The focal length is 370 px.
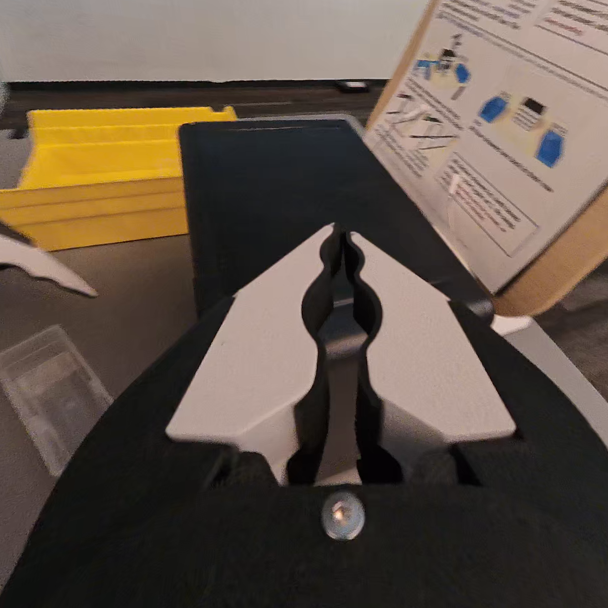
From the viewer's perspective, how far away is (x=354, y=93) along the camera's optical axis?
2822 mm

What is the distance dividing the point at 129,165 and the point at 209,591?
27.66 inches

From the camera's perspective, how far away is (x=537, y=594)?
4.5 cm

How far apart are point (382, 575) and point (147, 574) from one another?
0.094 feet

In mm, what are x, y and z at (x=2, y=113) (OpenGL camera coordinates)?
(-1745, 1154, -2266)

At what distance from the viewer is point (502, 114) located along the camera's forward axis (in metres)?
0.292

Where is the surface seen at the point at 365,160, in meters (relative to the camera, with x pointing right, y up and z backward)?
(0.055, 0.126, -0.298)

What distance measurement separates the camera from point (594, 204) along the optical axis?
0.234 metres

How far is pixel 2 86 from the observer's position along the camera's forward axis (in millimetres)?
2374

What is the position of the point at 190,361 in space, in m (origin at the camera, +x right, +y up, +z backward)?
(-0.023, -0.011, -0.084)

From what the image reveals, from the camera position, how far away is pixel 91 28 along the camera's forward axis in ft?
7.431

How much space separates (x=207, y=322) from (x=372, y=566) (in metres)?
0.061

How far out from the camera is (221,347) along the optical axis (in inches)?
3.41

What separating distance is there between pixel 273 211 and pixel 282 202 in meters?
0.012

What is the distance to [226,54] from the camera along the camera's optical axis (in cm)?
253.5

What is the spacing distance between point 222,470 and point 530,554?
0.046 metres

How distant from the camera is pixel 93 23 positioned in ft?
7.374

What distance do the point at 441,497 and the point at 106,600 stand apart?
4.3 cm
